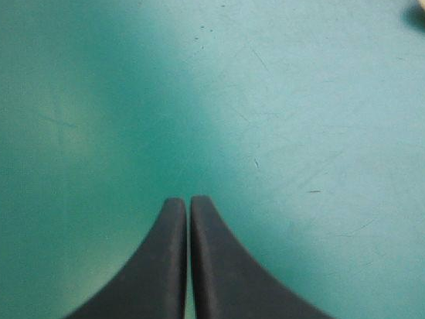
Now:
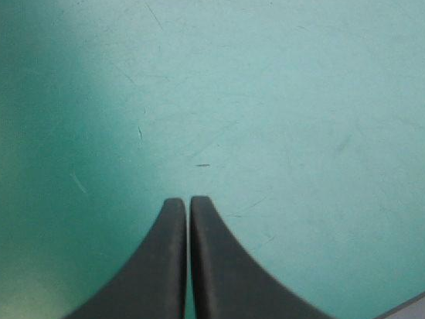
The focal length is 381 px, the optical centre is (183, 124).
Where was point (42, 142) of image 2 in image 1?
[178, 173]
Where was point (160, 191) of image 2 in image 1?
[278, 214]
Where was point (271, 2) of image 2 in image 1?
[369, 36]
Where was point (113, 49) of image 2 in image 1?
[227, 91]
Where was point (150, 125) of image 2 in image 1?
[264, 157]
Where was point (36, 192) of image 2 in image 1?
hidden
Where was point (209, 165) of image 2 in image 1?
[319, 191]
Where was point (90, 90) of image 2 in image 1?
[212, 129]
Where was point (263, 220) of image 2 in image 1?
[372, 239]
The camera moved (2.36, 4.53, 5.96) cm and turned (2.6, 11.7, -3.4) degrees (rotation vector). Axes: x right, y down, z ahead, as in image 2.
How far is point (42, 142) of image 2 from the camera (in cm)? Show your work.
Same point in image 1: (178, 173)
Lens distortion: small
Without the rotation = (178, 173) rotated by (-2.6, -11.7, 3.4) degrees = (95, 189)
Parallax in x = 95 − 42 = 53 px
Pixels from centre = 95 − 183 = -88 px
Depth = (focal length × move right − pixels from centre × move ahead) ÷ parallax = (381 × 2.36 − (-88) × 5.96) ÷ 53 = (899.16 − (-524.48)) ÷ 53 = 1423.64 ÷ 53 = 26.9 cm
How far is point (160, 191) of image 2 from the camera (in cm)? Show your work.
Same point in image 1: (278, 214)
Lens distortion: small
Without the rotation = (278, 214) rotated by (-2.6, -11.7, 3.4) degrees = (193, 233)
Parallax in y = 233 − 191 = 42 px
Pixels from centre = 233 − 124 = 109 px
Depth = (focal length × move down − pixels from centre × move ahead) ÷ parallax = (381 × 4.53 − 109 × 5.96) ÷ 42 = (1725.93 − 649.64) ÷ 42 = 1076.29 ÷ 42 = 25.6 cm
